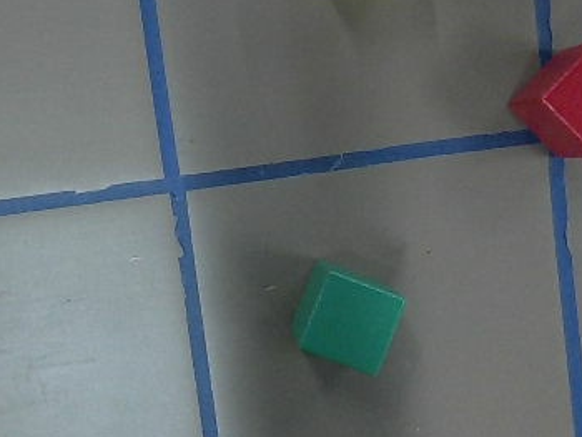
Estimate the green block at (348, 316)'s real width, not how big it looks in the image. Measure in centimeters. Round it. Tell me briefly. The real width of the green block at (348, 316) is roughly 5 centimeters.
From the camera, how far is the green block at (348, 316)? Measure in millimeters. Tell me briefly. The z-distance from the camera to the green block at (348, 316) is 442 millimeters.
